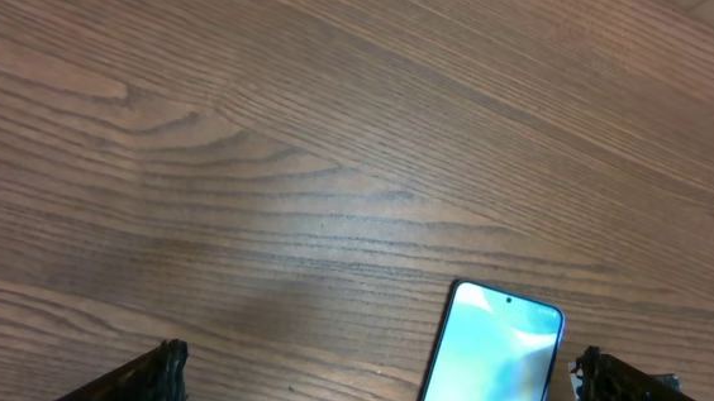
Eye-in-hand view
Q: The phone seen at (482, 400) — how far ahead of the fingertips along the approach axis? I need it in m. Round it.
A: 0.14 m
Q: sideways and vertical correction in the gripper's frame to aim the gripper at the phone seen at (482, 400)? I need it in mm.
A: right by 67 mm, down by 166 mm
